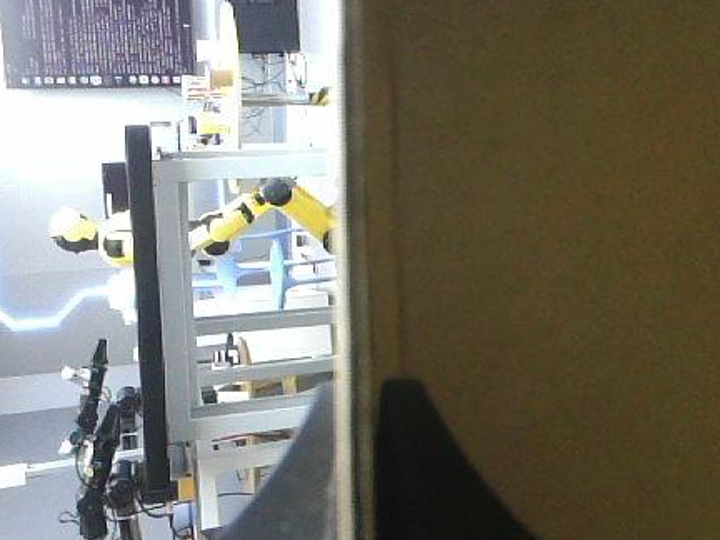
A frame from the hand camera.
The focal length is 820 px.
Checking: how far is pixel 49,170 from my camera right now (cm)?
456.3 centimeters
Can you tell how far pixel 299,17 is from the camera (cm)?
399.6 centimeters
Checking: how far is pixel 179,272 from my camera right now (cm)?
146.5 centimeters
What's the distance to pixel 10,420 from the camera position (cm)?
469.8 centimeters
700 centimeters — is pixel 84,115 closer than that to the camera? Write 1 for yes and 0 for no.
1
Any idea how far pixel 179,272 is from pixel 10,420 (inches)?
146.0 inches
